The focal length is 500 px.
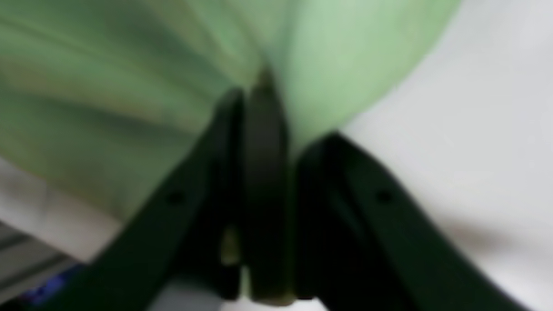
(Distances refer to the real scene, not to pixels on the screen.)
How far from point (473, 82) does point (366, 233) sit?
95mm

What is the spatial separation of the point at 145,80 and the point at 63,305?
105mm

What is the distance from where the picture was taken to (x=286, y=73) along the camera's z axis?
0.123 metres

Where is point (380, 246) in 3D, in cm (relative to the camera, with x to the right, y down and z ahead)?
(1.5, 1.3, 7.3)

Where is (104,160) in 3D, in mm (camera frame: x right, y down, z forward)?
(-59, 2, 172)

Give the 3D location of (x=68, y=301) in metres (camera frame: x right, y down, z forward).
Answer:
(-0.026, 0.018, 0.063)

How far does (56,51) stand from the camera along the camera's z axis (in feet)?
0.540

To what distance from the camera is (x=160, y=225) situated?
78 millimetres

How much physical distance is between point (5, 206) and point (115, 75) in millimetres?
109

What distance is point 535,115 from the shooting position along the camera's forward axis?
150 mm

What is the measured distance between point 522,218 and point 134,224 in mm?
127

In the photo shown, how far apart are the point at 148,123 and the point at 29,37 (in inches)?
2.01

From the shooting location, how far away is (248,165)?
9.1 centimetres

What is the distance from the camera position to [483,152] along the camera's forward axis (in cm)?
15.7

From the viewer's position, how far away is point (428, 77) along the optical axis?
0.518 feet

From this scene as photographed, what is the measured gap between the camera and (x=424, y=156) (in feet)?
0.537

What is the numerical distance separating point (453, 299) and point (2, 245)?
310 mm

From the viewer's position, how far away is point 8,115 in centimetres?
17.7
